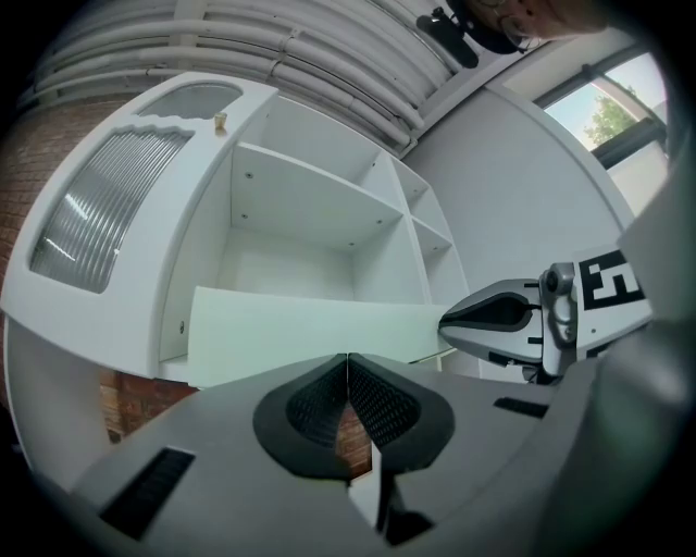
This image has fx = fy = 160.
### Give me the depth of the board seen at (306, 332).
114 mm.

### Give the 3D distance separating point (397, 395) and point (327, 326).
70 mm.

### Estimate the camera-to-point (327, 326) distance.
121 mm.

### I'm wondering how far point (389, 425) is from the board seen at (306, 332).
79 mm.

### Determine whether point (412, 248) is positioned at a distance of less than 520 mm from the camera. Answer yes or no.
Yes.

